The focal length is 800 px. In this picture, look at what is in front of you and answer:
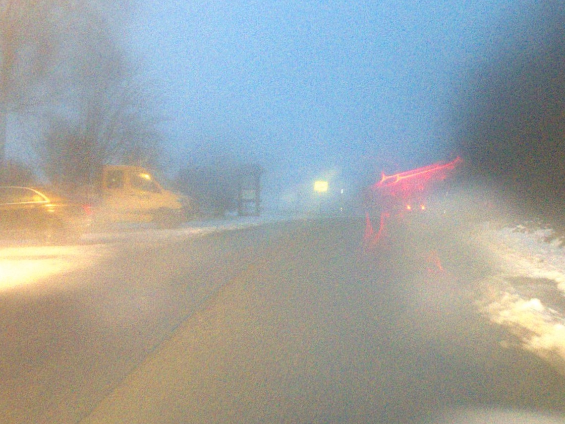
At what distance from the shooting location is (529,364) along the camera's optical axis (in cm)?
720

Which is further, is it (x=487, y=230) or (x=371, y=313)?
(x=487, y=230)

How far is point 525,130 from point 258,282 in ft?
20.1

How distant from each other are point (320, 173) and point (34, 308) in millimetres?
54144

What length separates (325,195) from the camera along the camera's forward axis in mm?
63515

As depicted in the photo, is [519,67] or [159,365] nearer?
[159,365]

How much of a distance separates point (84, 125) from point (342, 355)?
91.0ft

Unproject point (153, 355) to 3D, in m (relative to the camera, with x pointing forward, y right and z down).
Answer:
(7.20, -1.14, 1.21)

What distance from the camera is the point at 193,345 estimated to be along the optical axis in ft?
25.5

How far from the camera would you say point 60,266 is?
13842 millimetres

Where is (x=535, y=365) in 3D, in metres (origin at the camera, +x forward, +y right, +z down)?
(7.17, 2.28, 1.32)

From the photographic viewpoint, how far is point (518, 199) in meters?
30.1

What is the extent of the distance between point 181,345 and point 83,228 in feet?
42.1

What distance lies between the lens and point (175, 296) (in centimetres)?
1101

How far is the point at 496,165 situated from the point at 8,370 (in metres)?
25.0

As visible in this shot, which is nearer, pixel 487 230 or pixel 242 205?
pixel 487 230

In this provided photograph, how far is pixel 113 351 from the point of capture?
24.2 feet

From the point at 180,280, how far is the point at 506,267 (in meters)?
5.80

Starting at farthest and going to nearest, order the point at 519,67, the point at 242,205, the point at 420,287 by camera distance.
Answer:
the point at 242,205
the point at 519,67
the point at 420,287

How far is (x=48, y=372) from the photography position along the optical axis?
21.6ft

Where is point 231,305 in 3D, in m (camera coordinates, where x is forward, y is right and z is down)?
(10.20, -0.64, 1.13)

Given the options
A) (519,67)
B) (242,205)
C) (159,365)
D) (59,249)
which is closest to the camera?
(159,365)

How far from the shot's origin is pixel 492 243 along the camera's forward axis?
1959 centimetres
